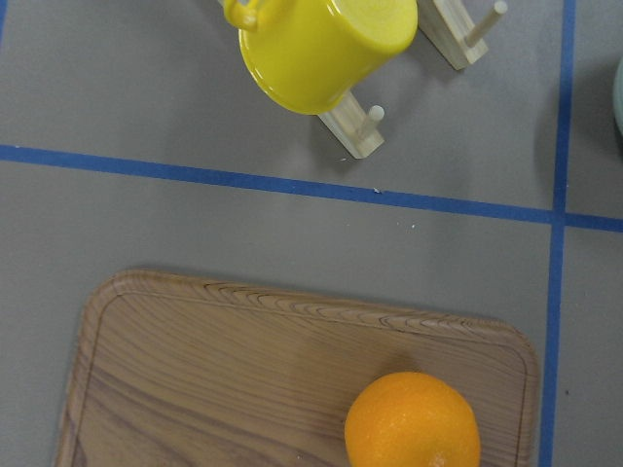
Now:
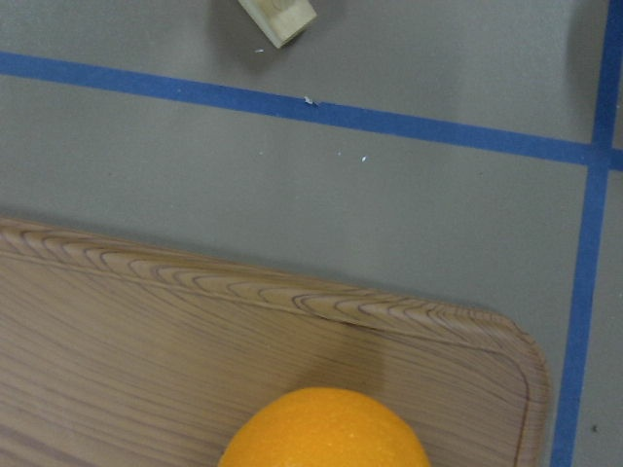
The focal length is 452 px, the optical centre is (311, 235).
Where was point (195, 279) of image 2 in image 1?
[318, 310]
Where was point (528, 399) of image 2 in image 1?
[526, 374]
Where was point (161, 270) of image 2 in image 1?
[296, 306]
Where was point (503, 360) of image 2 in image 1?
[509, 350]
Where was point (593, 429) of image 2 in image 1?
[566, 393]
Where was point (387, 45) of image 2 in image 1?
[424, 153]
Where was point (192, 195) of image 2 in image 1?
[305, 254]
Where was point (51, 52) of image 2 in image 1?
[208, 165]
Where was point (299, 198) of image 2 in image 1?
[373, 254]
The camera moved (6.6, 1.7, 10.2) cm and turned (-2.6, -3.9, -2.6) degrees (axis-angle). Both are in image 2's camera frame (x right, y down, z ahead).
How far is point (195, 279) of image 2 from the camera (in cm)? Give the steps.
In image 1: (318, 310)
Lens distortion: small
Without the rotation = (318, 310) rotated by (2.6, 3.9, 2.6) degrees = (346, 290)
Shift in x = 346 - 195 = 151 px
Pixels from centre = 346 - 311 = 35 px
Depth = (focal length × move right - pixels from centre × move ahead) / shift = (452 × 6.6 - 35 × 10.2) / 151 = (2983.2 - 357) / 151 = 2626.2 / 151 = 17.4 cm
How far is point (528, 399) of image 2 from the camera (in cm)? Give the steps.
In image 1: (526, 374)
Lens distortion: small
Without the rotation = (526, 374) rotated by (2.6, 3.9, 2.6) degrees = (555, 367)
Shift in y = 367 - 399 = -32 px
Pixels from centre = 367 - 235 = 132 px
Depth = (focal length × move down - pixels from centre × move ahead) / shift = (452 × 1.7 - 132 × 10.2) / (-32) = (768.4 - 1346.4) / (-32) = -578 / (-32) = 18.1 cm
